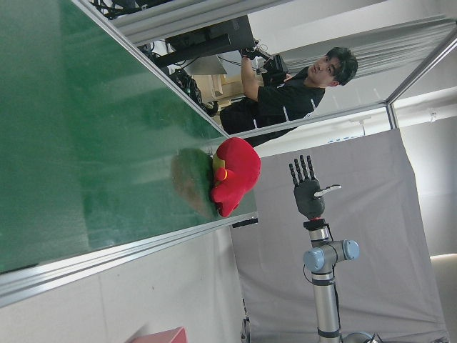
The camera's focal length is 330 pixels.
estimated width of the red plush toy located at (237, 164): 11 cm
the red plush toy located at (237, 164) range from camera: 77 cm
